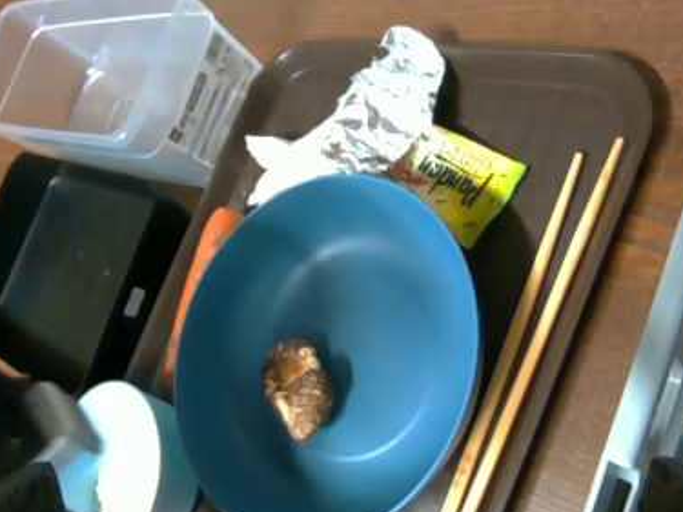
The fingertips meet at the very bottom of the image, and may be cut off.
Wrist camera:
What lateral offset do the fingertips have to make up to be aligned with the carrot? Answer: I'd say 0.109m left.
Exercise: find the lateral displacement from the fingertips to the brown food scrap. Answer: About 0.035m left.
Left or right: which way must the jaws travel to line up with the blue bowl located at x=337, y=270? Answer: Left, I think.
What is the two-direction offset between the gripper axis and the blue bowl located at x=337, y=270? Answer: You'd move 0.013m left and 0.072m down.
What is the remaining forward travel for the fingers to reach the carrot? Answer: 0.322m or so.
